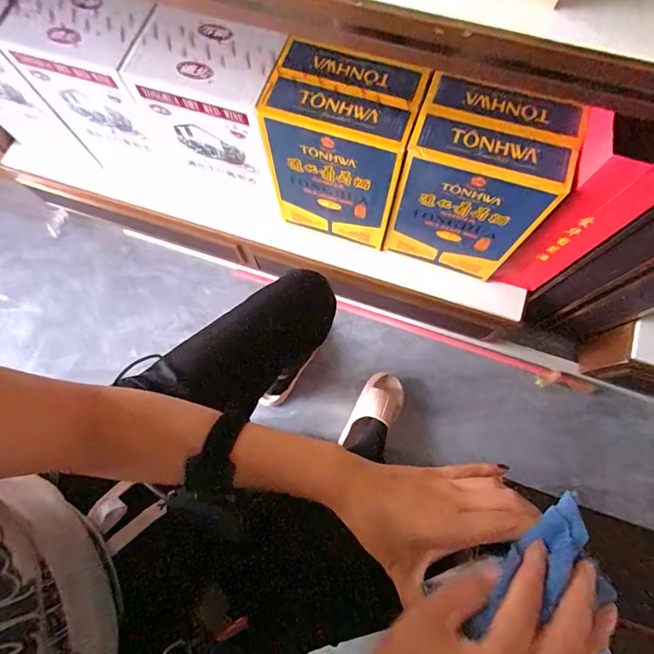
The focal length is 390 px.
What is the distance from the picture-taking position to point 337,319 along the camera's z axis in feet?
3.37

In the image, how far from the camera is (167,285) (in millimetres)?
1086

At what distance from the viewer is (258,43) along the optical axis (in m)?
0.62

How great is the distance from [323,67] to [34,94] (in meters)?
0.57

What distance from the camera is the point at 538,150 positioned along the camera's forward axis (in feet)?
1.87

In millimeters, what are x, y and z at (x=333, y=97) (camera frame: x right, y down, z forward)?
(11, -352, 604)

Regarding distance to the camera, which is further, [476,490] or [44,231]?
[44,231]

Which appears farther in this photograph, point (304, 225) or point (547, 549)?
point (304, 225)

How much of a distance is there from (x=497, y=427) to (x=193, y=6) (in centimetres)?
97.1

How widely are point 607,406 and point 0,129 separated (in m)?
1.57

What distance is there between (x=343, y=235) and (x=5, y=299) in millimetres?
957

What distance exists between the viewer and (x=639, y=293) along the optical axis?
0.75 metres

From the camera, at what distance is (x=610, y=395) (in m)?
0.98

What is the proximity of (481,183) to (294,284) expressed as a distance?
323 millimetres

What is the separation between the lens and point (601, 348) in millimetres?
916

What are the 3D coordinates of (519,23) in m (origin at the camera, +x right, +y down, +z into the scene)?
(0.196, -0.310, 0.403)

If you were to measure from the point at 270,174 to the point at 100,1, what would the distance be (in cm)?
36.7

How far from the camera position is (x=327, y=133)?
1.965 feet

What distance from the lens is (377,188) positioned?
0.68 metres

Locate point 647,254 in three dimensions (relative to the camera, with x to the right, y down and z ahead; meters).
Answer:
(0.523, -0.119, 0.643)

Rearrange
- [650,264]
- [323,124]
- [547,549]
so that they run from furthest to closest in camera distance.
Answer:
[650,264]
[323,124]
[547,549]

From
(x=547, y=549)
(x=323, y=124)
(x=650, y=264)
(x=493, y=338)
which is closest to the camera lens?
(x=547, y=549)
